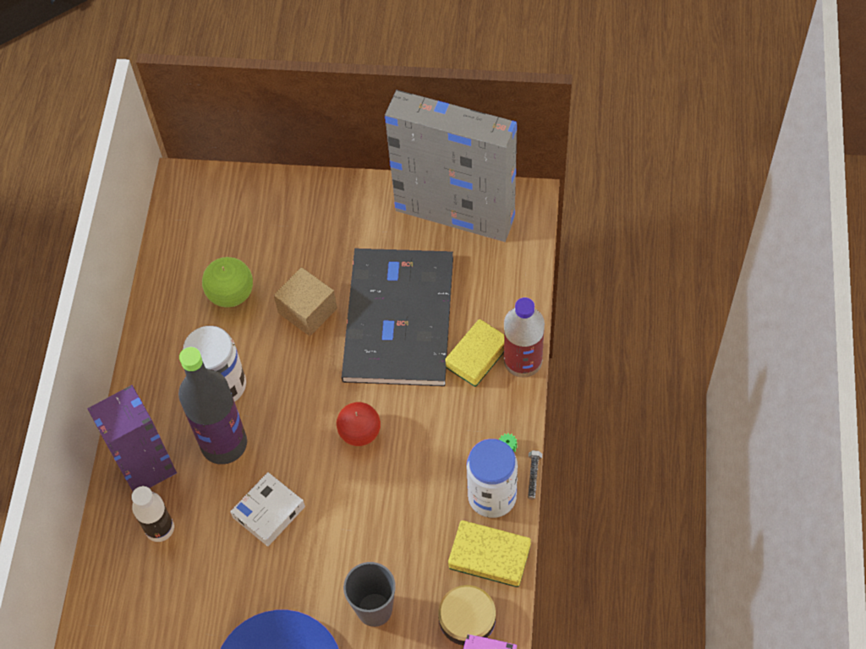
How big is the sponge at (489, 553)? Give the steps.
Actual span ≈ 11.1 cm
Edges: (454, 544), (525, 563)
Apparent span = √((525 − 454)² + (563 − 544)²) = 73 px
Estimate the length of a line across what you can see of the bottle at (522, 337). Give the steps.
Actual span ≈ 6.1 cm
Edges: (504, 337), (543, 337)
Apparent span = 543 − 504 = 39 px
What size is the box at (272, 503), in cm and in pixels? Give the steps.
Actual span ≈ 8.8 cm
Edges: (248, 530), (287, 488)
Apparent span = √((287 − 248)² + (530 − 488)²) = 57 px
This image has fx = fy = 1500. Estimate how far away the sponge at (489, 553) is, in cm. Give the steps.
Depth = focal length × actual span / apparent span = 1500 × 11.1 / 73 = 228.1 cm
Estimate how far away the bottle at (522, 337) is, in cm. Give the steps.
Depth = focal length × actual span / apparent span = 1500 × 6.1 / 39 = 234.6 cm
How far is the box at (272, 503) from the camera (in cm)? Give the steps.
Depth = focal length × actual span / apparent span = 1500 × 8.8 / 57 = 231.6 cm
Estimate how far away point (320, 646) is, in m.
2.230
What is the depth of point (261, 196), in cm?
263.2
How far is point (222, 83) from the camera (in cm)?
259.6
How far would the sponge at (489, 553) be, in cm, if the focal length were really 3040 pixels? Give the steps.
Depth = focal length × actual span / apparent span = 3040 × 11.1 / 73 = 462.2 cm
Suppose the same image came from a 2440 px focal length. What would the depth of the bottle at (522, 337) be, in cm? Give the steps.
Depth = focal length × actual span / apparent span = 2440 × 6.1 / 39 = 381.6 cm
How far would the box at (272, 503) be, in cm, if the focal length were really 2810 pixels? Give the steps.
Depth = focal length × actual span / apparent span = 2810 × 8.8 / 57 = 433.8 cm
